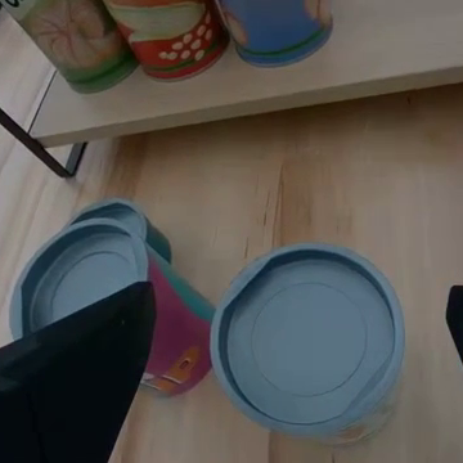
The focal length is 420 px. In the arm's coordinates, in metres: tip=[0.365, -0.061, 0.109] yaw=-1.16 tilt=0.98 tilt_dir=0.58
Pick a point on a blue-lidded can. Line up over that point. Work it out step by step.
Blue-lidded can: pixel (306, 337)
Where the gripper would land: (330, 352)
Gap right in the image ≈ -0.007 m
Gap up in the image ≈ 0.005 m
Image right, in the arm's axes = (cos(yaw), sin(yaw)) = (cos(-1.16), sin(-1.16)) = (0.399, -0.917)
Image up, in the arm's axes = (-sin(yaw), cos(yaw)) = (0.917, 0.399)
Move = gap right × image right + gap up × image up = -0.007 × (0.399, -0.917) + 0.005 × (0.917, 0.399) = (0.002, 0.008) m
Target = tip + move = (0.365, -0.061) + (0.002, 0.008) = (0.367, -0.053) m
Length of the move = √(0.002² + 0.008²) = 0.008 m
Lined up already (within 0.02 m)? 0.008 < 0.02, so yes
